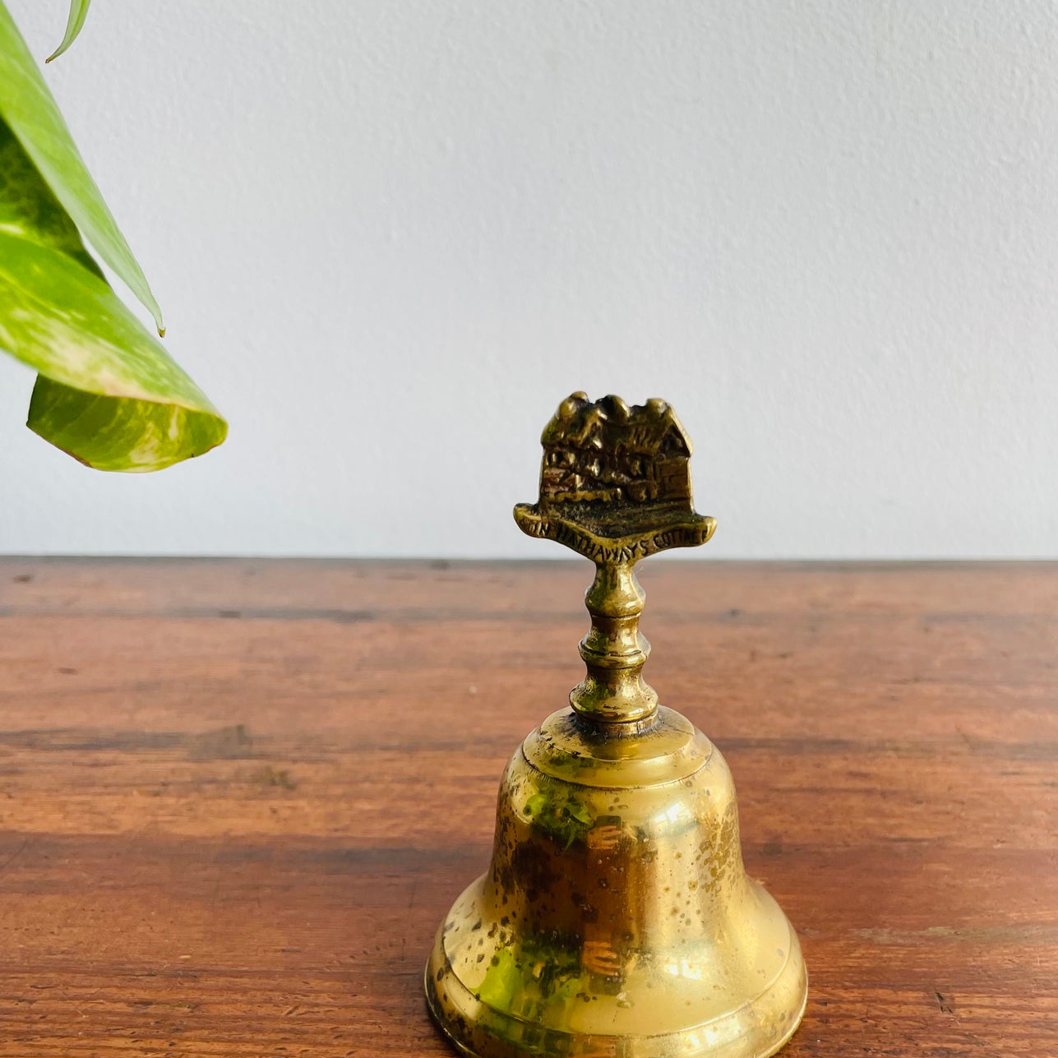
Find the distance between the turned brass stem and the camera. Measure in inches. Round it. Number only.
Answer: 11
I'd like the distance from the camera to the bell rim. Measure in inches. Round it. Number only.
Answer: 11
distance camera the cottage-shaped finial
Measure in inches. Round it. Number only.
Answer: 10
Based on this photo, what's the distance between the miniature cottage roof near x=616, y=427 and the bell rim near x=634, y=1052 (inches)? Round it. Number only.
Answer: 4
how much further is the surface at x=413, y=928 than the brass bell near x=615, y=830 from the cam
Measure in inches. Round it. Number only.
Answer: 2
How far is the miniature cottage roof from me, looking through this camera (inches)? Round it. Number only.
Answer: 10
Less than 9 inches from the camera: is that where the surface at x=1035, y=944 is? (yes/no)
Answer: no
